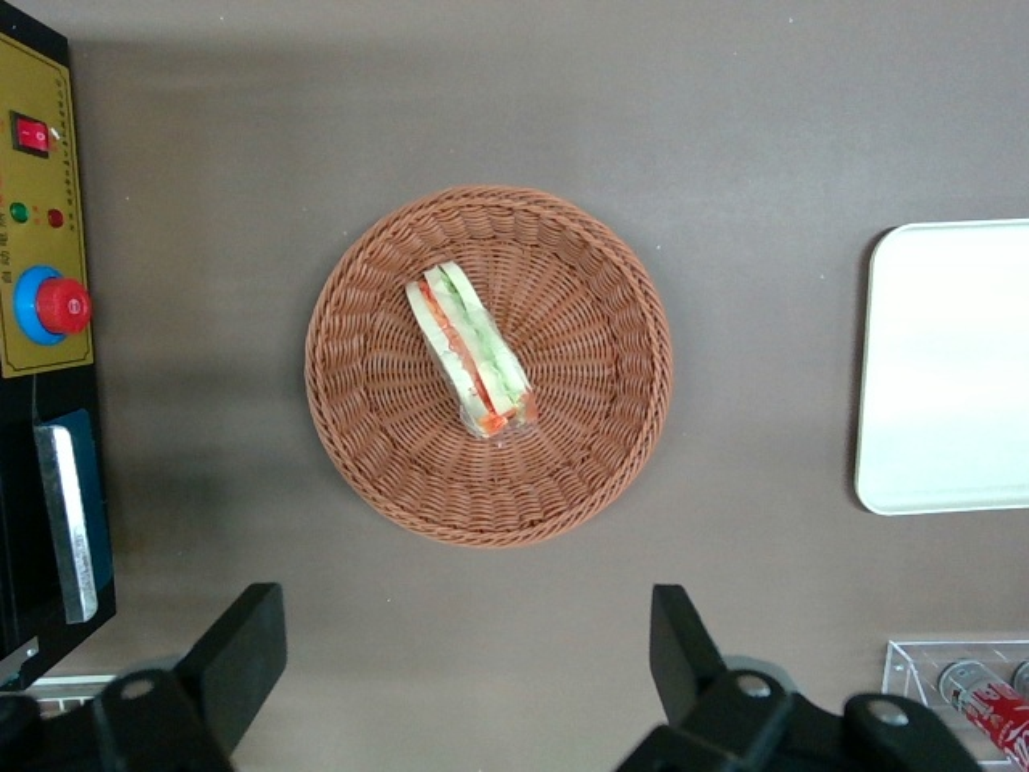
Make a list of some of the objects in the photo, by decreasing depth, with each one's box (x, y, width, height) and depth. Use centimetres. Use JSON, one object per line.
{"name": "red soda can", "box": [939, 659, 90, 113], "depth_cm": 58.5}
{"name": "white tray", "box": [855, 220, 174, 295], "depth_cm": 57.1}
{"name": "round wicker basket", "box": [305, 187, 367, 360], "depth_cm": 53.4}
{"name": "wrapped sandwich", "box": [405, 262, 132, 175], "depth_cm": 43.7}

